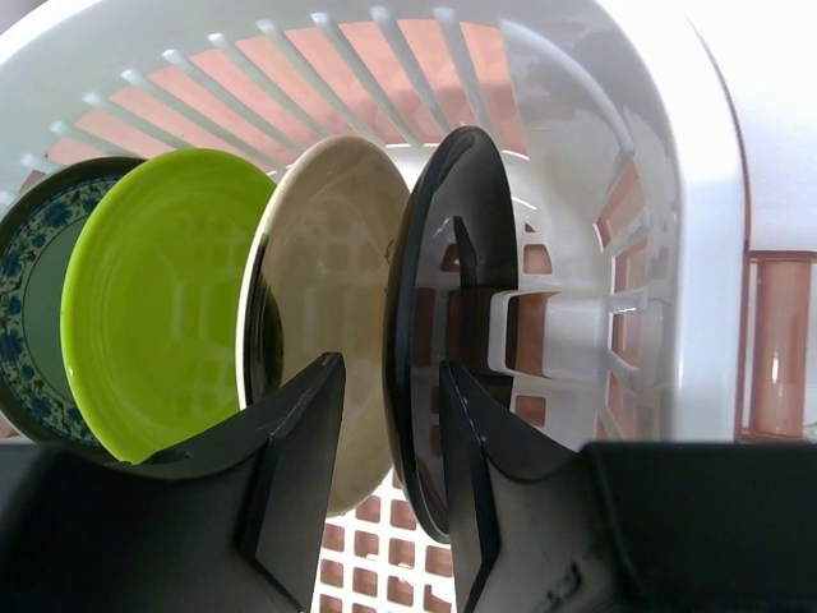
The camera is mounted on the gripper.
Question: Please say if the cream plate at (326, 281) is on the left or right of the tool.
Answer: left

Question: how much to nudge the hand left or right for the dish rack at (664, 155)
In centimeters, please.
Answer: right 6

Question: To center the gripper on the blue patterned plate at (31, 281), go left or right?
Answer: left

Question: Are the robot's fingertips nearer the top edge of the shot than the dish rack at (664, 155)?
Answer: no

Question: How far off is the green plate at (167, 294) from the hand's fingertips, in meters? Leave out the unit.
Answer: 0.11

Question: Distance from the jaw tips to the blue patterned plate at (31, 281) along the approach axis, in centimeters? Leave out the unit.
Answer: 6

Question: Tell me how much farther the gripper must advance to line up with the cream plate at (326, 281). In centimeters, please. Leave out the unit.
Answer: 5

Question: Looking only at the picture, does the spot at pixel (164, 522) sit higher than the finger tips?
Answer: no

